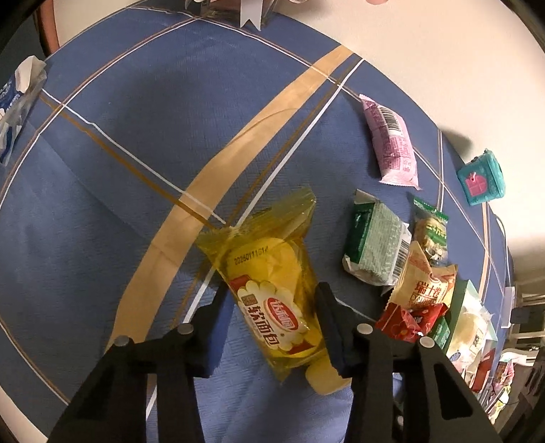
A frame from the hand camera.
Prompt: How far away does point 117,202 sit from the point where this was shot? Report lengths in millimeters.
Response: It's about 126 mm away.

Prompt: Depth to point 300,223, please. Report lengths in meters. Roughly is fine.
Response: Estimated at 0.11 m.

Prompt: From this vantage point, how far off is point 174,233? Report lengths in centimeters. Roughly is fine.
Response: Depth: 13 cm.

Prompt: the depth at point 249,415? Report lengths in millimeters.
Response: Roughly 114 mm from the viewpoint.

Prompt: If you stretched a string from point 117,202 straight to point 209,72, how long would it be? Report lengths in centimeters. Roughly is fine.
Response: Somewhere around 15 cm.

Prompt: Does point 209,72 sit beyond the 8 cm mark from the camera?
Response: Yes.

